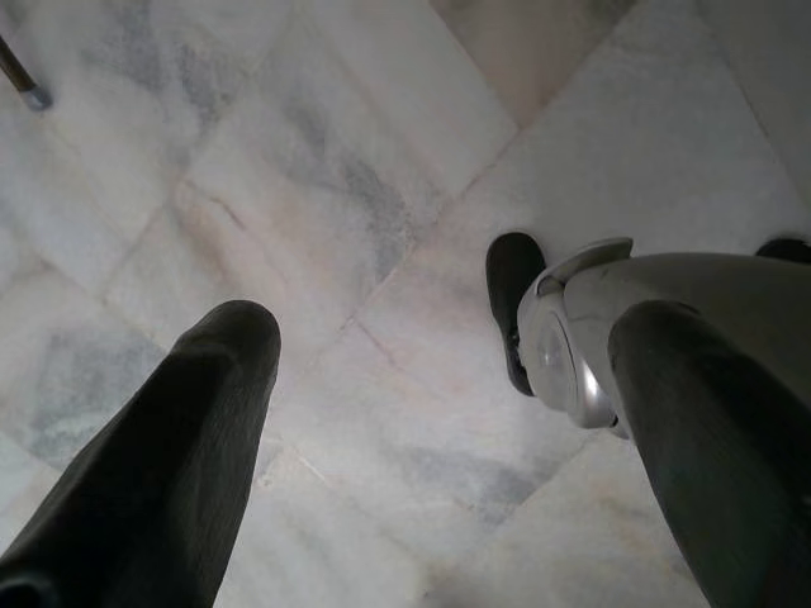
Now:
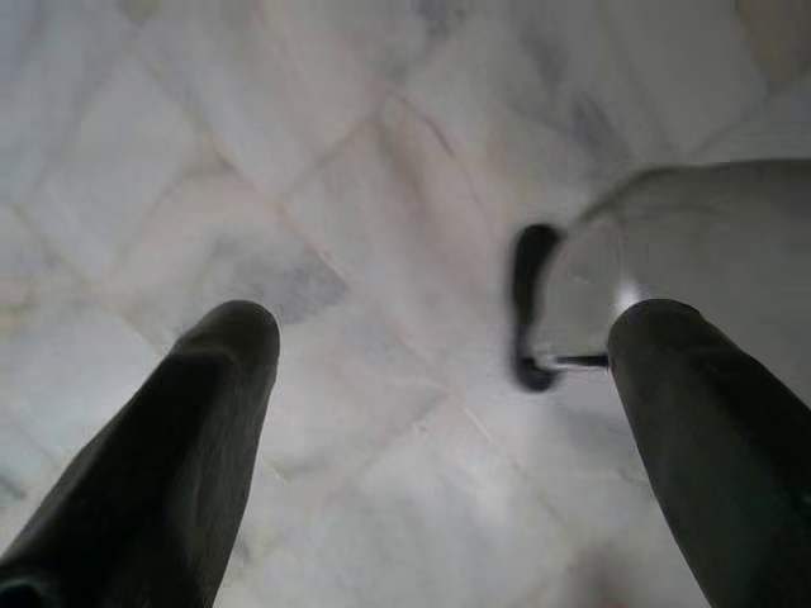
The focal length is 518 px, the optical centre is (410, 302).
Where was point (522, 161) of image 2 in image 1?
[307, 224]
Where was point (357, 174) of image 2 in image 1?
[164, 256]
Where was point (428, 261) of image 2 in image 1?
hidden
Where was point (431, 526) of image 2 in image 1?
[292, 571]
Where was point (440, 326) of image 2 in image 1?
hidden
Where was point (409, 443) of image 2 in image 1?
[257, 497]
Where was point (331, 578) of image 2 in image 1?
out of view
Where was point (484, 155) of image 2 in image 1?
[272, 223]
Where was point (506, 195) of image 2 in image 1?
[298, 257]
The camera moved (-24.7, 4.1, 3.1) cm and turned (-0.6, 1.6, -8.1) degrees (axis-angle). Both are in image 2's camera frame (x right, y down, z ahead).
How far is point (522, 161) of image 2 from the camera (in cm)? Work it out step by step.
In image 1: (307, 224)
Lens distortion: small
With the camera's turn undone = (307, 224) rotated by (0.6, -1.6, 8.1) degrees = (304, 203)
Shift in x = 304 − 522 = -218 px
Pixels from centre = 304 − 410 = -106 px
Depth = (focal length × move right − pixels from centre × move ahead) / shift = (518 × (-24.7) − (-106) × 3.1) / (-218) = (-12794.6 − (-328.6)) / (-218) = -12466 / (-218) = 57.2 cm
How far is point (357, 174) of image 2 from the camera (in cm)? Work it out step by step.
In image 1: (164, 256)
Lens distortion: small
With the camera's turn undone = (164, 256) rotated by (0.6, -1.6, 8.1) degrees = (155, 214)
Shift in x = 155 − 357 = -202 px
Pixels from centre = 155 − 410 = -255 px
Depth = (focal length × move right − pixels from centre × move ahead) / shift = (518 × (-24.7) − (-255) × 3.1) / (-202) = (-12794.6 − (-790.5)) / (-202) = -12004.1 / (-202) = 59.4 cm
